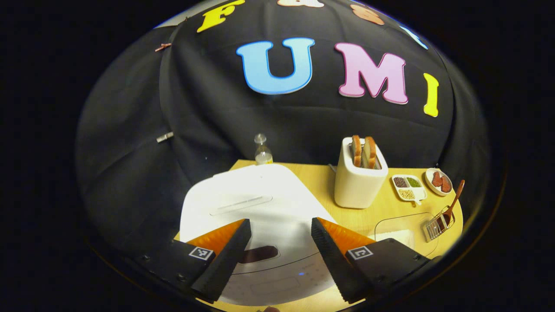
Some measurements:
[INFO] the point at <386, 223> camera depth: 28.0 cm
[INFO] the point at <363, 73> distance to camera: 35.9 cm
[INFO] the point at <227, 251> depth estimate: 7.8 cm
[INFO] distant one of the point at <187, 115>, the point at <259, 157>: The point at <187, 115>
[INFO] real distance the point at <187, 115> to the point at <200, 152>: 25.0 cm
[INFO] camera range to the point at <187, 142>: 66.5 cm
[INFO] measured depth of the point at <200, 152>: 70.7 cm
[INFO] the point at <363, 73> → the point at <187, 142> length: 94.7 cm
